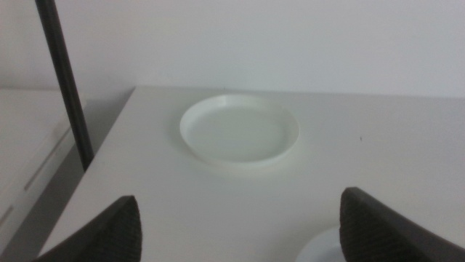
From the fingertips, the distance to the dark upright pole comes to 14.2 inches.
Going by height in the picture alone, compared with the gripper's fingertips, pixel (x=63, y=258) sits lower.
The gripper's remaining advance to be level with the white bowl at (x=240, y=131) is 15.7 inches.
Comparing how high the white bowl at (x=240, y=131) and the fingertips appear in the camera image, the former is higher.
